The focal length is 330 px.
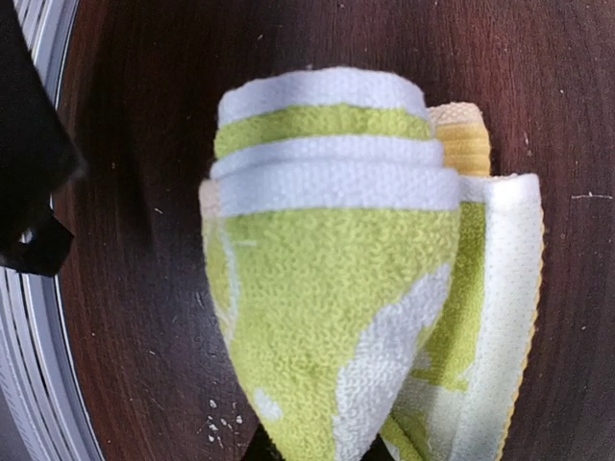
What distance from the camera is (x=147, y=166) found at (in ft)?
0.382

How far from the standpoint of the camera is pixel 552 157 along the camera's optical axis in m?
0.081

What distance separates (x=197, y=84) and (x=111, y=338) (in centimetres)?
12.4

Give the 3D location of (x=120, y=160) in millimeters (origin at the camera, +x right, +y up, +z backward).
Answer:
(-81, 29, -120)

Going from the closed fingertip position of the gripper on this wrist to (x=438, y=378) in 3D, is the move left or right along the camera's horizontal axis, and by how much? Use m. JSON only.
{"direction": "right", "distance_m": 0.033}

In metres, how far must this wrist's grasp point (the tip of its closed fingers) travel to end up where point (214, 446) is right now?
0.076

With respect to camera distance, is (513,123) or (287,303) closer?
(287,303)

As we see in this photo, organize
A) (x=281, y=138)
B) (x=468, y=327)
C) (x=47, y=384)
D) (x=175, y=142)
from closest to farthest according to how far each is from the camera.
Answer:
(x=281, y=138) < (x=468, y=327) < (x=175, y=142) < (x=47, y=384)

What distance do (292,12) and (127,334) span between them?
0.498 ft

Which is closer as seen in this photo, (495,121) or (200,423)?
(495,121)

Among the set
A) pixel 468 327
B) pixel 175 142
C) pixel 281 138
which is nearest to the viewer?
pixel 281 138

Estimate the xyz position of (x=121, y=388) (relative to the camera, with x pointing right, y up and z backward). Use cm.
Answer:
(-10.1, -8.5, -13.7)

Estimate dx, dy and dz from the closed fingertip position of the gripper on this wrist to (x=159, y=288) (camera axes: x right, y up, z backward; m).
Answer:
(-0.064, 0.030, -0.029)

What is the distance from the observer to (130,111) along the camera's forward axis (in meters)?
0.117

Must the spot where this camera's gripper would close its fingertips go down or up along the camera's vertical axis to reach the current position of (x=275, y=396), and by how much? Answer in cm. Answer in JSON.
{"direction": "up", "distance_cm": 2.5}

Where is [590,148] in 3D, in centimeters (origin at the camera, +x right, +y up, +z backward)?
(9.0, 2.6, -7.7)

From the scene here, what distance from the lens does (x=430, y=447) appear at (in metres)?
0.079

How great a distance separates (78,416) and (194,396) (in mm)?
130

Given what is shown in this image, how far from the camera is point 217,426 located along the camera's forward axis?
123 mm

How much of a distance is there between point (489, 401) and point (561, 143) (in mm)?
80

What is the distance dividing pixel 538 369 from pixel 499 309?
2.01 inches

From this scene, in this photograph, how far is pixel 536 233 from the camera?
65 mm

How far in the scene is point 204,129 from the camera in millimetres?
108

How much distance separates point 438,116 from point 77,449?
30.9 cm

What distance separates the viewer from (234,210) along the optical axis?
0.162 feet

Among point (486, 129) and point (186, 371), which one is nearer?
point (486, 129)

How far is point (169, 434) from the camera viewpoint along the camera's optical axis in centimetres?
13.3
